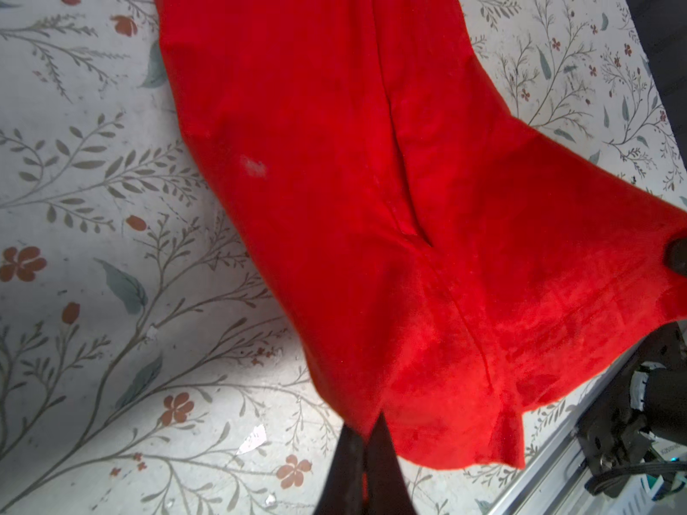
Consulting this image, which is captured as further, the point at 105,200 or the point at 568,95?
the point at 568,95

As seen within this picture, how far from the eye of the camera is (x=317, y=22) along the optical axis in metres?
0.197

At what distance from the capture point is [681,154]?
388 mm

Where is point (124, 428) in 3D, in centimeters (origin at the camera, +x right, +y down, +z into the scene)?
(-10.8, 7.9, 15.1)

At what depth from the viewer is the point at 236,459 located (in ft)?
0.539

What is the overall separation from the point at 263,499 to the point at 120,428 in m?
0.083

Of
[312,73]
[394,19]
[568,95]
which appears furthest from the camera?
[568,95]

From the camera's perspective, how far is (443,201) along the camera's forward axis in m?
0.201

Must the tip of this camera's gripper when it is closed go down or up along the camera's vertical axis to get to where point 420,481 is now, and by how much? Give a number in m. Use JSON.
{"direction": "down", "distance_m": 0.094}

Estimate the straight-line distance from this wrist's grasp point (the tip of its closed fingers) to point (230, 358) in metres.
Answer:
0.102

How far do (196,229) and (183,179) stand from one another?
0.090 ft

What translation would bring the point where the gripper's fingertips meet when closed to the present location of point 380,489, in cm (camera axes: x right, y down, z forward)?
(0.2, -0.4, -3.2)

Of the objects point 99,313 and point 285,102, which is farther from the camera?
point 285,102

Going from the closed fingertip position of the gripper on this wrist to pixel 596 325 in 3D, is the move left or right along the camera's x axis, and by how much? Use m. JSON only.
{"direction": "right", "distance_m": 0.136}

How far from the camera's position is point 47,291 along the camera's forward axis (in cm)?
14.8

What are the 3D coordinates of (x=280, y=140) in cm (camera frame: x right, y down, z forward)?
(-3.8, -6.6, 17.9)

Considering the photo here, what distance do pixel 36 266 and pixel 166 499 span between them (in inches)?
4.89

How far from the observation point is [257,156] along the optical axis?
0.174 m

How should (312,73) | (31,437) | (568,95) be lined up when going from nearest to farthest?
(31,437) < (312,73) < (568,95)

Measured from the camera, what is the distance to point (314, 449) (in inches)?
6.99

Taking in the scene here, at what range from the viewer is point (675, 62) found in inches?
14.40

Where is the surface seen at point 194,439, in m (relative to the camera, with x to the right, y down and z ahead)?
(-0.078, 0.091, 0.159)

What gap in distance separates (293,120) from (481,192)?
0.444ft

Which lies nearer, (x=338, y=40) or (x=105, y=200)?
(x=105, y=200)

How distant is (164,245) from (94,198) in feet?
0.125

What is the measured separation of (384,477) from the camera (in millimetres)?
65

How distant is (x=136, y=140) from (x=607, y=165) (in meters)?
0.436
